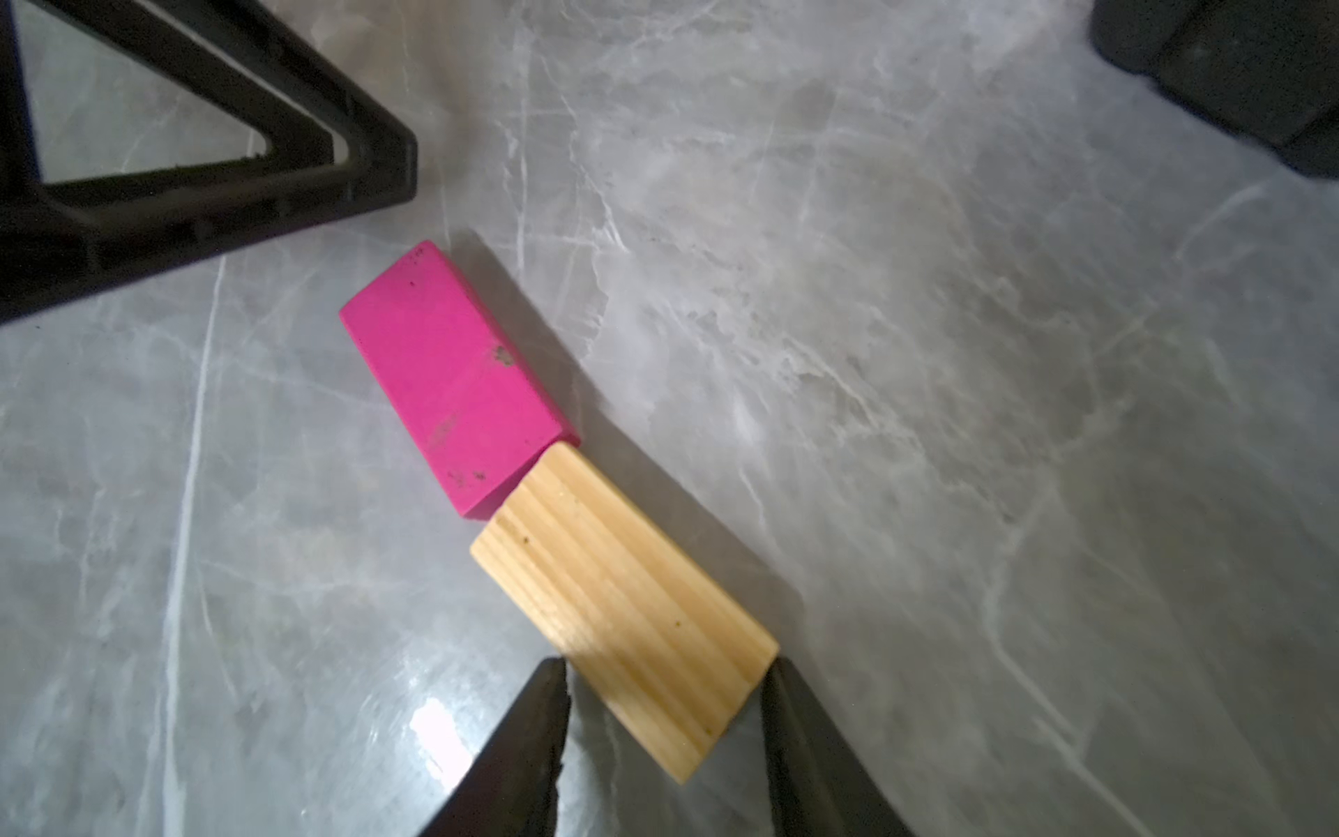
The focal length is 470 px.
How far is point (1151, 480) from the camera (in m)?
0.10
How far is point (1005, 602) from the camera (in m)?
0.10
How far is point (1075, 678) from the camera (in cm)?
9.3
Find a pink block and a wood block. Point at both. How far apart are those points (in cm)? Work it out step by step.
Pink block: pixel (481, 416), depth ≈ 10.3 cm
Wood block: pixel (657, 637), depth ≈ 8.9 cm
Difference in the image plane ≈ 5.5 cm
Depth difference = 10.3 - 8.9 = 1.4 cm
Distance = √(difference in the image plane² + depth difference²) = √(5.5² + 1.4²) = 5.7 cm
